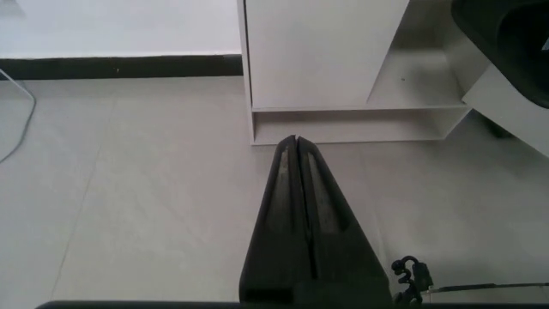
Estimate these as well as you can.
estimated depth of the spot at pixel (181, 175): 59.8 cm
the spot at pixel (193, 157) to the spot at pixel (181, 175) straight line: 4.9 cm
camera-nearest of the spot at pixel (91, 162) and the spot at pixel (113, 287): the spot at pixel (113, 287)
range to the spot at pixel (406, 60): 60.5 cm
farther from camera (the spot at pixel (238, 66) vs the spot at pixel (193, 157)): the spot at pixel (238, 66)
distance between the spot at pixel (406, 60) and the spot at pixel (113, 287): 71.7 cm
